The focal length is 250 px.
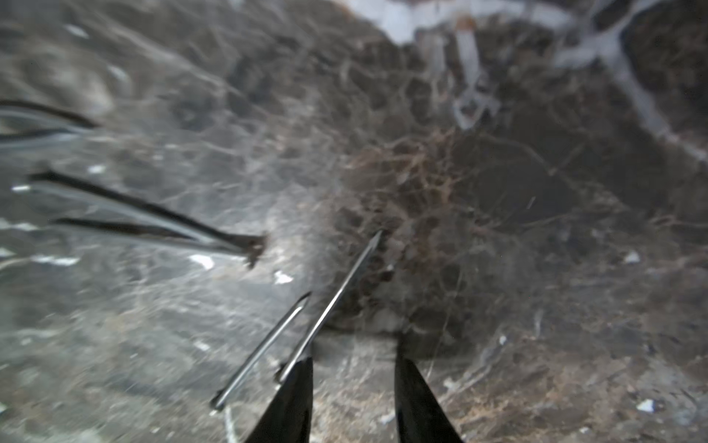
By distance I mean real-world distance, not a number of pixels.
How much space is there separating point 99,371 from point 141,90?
125 mm

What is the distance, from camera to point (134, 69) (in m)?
0.066

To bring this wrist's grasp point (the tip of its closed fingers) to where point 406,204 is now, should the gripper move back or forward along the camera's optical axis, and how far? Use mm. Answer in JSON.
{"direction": "back", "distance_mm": 21}

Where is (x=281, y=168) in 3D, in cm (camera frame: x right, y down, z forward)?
(-2.0, -1.6, 7.3)

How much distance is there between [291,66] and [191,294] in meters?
0.083

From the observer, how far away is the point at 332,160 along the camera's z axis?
2.80 inches

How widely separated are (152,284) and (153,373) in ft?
0.162

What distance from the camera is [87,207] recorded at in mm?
83

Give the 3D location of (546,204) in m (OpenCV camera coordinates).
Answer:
(0.056, -0.006, 0.071)

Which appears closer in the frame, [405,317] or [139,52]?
[139,52]

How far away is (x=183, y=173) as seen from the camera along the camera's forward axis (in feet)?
0.250

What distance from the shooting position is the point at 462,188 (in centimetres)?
7.1

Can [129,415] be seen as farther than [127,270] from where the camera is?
Yes

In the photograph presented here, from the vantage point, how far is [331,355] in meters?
0.100

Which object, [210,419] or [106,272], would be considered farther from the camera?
[210,419]

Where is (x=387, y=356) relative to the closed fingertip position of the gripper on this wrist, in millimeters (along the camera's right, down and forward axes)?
(14, -3, 3)

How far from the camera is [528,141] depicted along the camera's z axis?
6.5 cm

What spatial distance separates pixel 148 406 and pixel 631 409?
0.216m

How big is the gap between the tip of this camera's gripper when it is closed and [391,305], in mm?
29

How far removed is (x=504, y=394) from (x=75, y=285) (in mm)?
176

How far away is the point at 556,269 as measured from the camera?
0.078m

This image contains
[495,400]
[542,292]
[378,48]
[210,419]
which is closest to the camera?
[378,48]

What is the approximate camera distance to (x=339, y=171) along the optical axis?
0.237 feet

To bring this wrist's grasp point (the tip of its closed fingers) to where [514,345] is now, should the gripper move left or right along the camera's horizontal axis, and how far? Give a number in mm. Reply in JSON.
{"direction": "right", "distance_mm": 60}

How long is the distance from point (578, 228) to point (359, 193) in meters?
0.065

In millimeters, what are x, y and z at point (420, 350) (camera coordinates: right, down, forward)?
(27, 44, 96)

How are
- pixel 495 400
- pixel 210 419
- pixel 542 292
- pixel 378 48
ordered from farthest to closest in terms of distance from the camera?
pixel 210 419 > pixel 495 400 > pixel 542 292 > pixel 378 48
